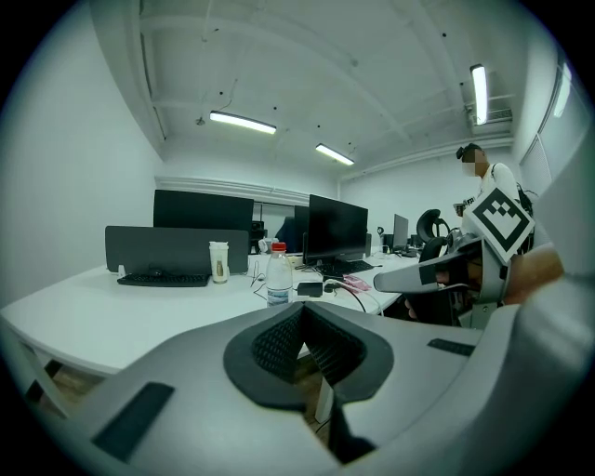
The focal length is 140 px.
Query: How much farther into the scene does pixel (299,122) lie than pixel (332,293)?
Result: 7.2 feet
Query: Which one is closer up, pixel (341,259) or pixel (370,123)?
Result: Pixel (341,259)
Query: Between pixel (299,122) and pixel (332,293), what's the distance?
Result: 11.8 feet
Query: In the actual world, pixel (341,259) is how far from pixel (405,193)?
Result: 11.2 feet
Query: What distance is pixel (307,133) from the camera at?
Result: 10.0 feet
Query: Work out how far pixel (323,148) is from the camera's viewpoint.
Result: 9.4 feet
